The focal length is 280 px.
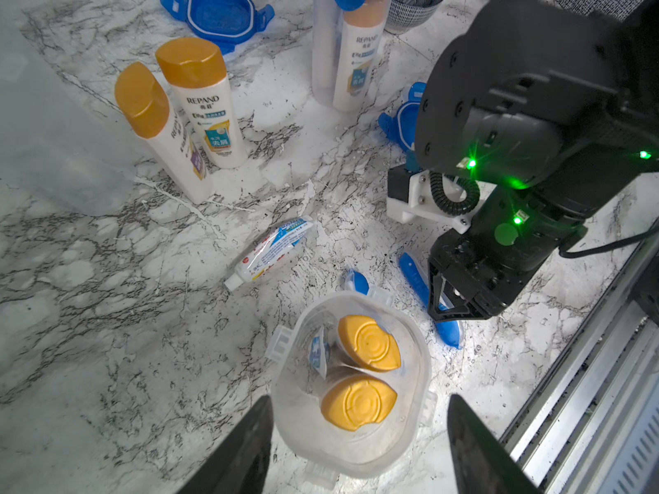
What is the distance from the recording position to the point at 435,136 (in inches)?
5.15

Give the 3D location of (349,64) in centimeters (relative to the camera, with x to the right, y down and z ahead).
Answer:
(2.2, -17.3, 28.3)

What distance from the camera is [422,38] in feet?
1.298

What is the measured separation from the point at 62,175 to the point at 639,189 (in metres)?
0.671

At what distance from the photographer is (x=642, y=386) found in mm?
281

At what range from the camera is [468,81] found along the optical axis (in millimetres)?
111

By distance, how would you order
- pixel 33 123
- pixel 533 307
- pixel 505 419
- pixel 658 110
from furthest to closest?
pixel 533 307
pixel 505 419
pixel 33 123
pixel 658 110

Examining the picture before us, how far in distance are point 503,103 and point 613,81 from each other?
41 mm

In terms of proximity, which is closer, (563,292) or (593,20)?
(593,20)

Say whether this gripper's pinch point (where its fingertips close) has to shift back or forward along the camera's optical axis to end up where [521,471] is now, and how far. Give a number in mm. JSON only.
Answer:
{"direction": "back", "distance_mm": 35}

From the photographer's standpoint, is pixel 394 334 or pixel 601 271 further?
pixel 601 271

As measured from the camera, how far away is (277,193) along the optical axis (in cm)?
30.0

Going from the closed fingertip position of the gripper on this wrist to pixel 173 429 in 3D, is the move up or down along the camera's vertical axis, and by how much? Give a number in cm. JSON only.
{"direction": "down", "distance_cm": 8.5}

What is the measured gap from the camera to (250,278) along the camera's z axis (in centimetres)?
26.0

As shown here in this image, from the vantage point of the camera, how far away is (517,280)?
0.179m

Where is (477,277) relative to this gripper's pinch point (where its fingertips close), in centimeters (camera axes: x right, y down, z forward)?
(9.0, -3.3, 8.2)

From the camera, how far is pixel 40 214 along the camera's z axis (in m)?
0.267

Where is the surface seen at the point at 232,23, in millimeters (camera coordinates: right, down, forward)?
(-116, -255, 355)

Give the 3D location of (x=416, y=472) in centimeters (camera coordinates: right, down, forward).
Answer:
(7.9, 19.1, 23.9)

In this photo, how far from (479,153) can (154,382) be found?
0.282 m

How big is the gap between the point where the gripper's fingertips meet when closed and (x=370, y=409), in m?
0.056

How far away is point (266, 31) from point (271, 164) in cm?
17.8

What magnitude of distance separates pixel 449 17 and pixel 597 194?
1.384ft

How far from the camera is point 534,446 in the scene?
0.257 metres

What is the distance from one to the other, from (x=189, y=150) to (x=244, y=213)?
73mm

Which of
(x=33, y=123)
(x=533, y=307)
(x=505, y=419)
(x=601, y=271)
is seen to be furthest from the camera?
(x=601, y=271)

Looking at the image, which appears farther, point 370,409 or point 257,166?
point 257,166
